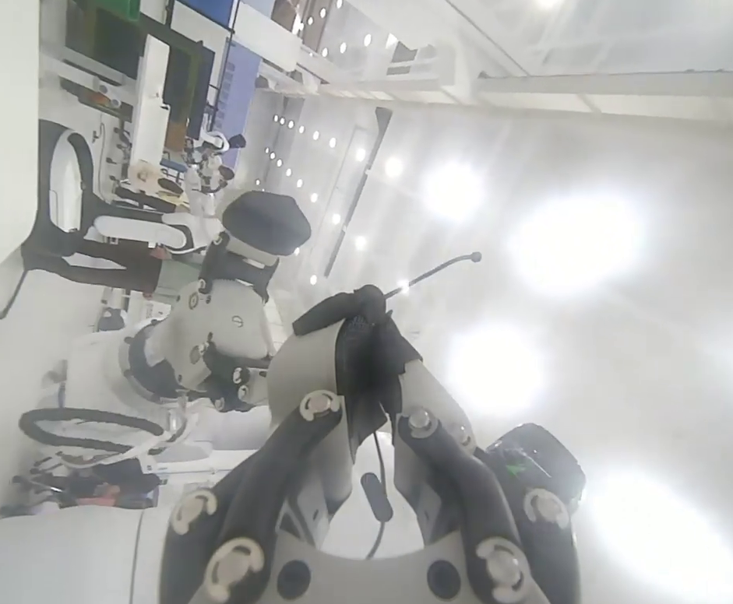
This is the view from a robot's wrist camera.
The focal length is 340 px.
### Is the spot at (34, 148) at less than 0.3m from the camera? True or false?
False

### The spot at (452, 310) closer than 3m to the lens? True or false?
False

### Estimate the camera's range to the spot at (695, 504). Reply in plain English.
I'd say 3.04m.

### What's the distance to the spot at (174, 99) from the camera position? Reply in plain English.
I'd say 2.69m.

